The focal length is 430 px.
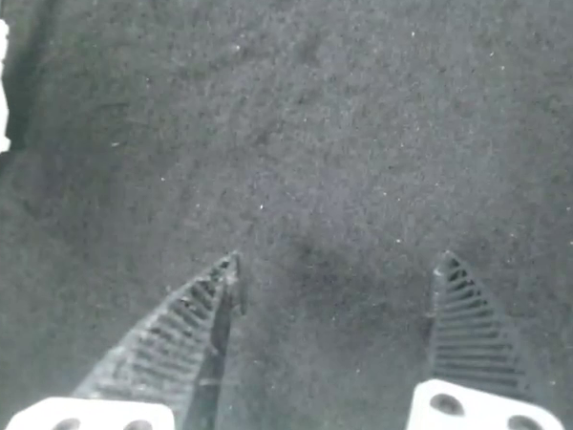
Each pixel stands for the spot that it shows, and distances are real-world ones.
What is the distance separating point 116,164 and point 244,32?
61mm

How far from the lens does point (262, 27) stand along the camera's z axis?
0.142 meters

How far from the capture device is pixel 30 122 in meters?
0.144

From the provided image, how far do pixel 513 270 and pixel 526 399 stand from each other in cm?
7.4

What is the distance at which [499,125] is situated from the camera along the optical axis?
14.3 cm

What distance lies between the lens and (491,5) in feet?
0.466

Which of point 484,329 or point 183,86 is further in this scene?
point 183,86

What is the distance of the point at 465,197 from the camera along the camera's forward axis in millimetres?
144

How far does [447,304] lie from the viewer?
0.105 metres

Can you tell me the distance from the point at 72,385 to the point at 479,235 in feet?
0.474

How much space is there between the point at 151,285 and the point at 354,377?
0.074 metres

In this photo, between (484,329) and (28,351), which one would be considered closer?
(484,329)

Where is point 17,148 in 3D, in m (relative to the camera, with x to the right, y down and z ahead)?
(-0.089, -0.022, 0.144)

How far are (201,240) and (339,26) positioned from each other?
84 millimetres

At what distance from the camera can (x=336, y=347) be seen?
0.476 ft

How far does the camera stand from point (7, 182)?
144mm

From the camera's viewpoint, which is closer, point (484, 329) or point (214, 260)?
point (484, 329)

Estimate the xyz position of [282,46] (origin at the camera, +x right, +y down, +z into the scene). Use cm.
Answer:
(-0.1, -5.6, 14.2)

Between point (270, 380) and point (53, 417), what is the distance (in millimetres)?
83

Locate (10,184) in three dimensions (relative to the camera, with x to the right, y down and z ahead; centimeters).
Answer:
(-9.2, -1.0, 14.4)

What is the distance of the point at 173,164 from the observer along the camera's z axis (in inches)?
5.66
